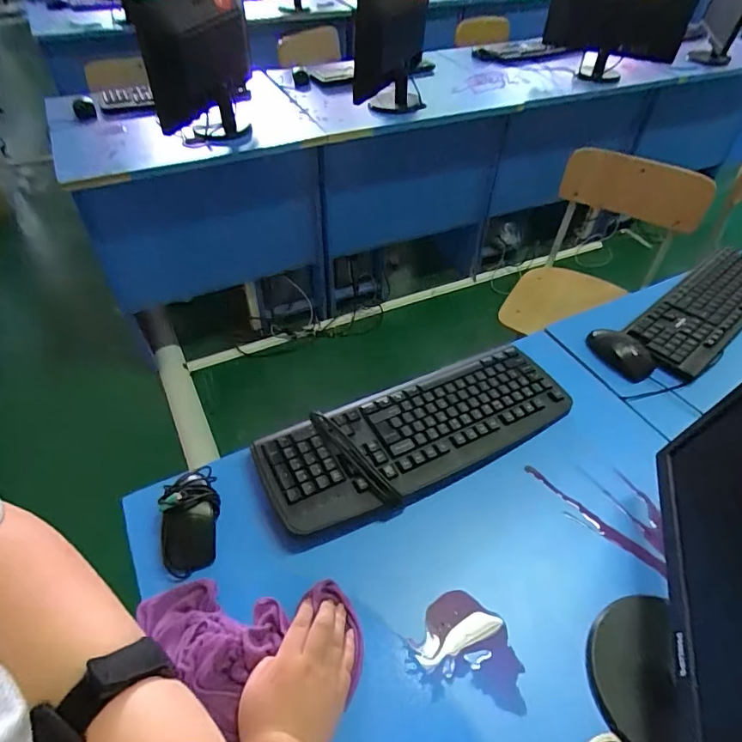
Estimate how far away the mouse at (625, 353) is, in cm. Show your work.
Edges: (591, 331), (650, 375)
Real span ≈ 12.2 cm
Span in the image = √((650 - 591)² + (375 - 331)²) = 74 px
Focal length ≈ 490 px
Distance from the camera = focal length × real span / span in the image = 490 × 12.2 / 74 = 80.8 cm
